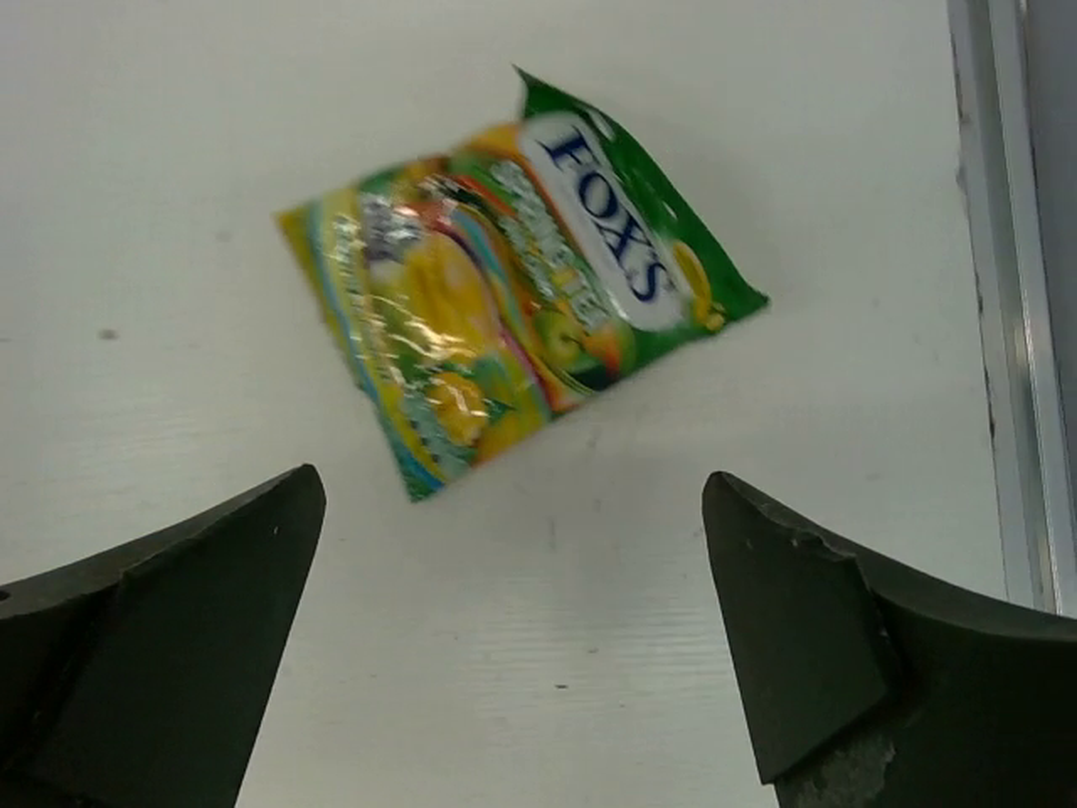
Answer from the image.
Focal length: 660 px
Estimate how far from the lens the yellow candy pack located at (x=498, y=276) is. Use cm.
about 25.7 cm
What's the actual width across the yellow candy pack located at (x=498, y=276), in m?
about 0.147 m
